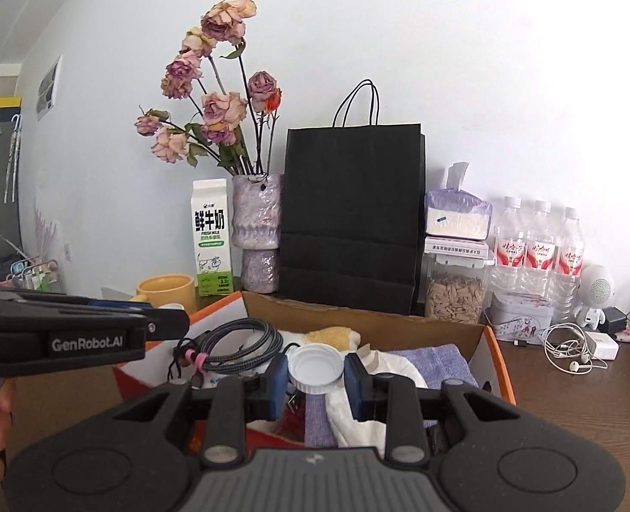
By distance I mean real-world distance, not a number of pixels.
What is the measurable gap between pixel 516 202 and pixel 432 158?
7.06 inches

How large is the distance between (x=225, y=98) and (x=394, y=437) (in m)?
0.561

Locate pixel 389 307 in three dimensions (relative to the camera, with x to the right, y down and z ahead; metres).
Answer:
(0.128, 0.087, 0.529)

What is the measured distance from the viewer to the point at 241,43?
0.415 m

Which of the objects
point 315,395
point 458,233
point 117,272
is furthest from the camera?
point 117,272

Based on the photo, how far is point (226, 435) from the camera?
0.059 metres

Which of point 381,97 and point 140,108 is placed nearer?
point 381,97

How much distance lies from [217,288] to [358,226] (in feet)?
1.016

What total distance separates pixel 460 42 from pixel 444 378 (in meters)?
0.621

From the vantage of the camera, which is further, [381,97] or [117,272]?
[117,272]

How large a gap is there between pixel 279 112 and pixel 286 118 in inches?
1.02

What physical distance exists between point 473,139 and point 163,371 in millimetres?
617

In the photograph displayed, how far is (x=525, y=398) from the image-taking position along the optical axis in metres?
0.285

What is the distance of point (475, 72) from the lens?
0.491m

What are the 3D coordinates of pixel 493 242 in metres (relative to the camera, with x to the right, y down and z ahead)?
(0.323, -0.030, 0.512)

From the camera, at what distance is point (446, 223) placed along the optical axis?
0.450 m

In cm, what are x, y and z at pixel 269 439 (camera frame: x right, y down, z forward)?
(-2.8, 11.1, 17.0)

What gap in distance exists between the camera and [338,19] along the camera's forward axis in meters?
0.573

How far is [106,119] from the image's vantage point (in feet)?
3.193

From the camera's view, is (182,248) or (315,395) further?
(182,248)

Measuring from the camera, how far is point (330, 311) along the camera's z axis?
15.31 inches

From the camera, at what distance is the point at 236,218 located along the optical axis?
62.2 cm

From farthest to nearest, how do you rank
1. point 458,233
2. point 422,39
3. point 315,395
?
point 422,39 → point 458,233 → point 315,395
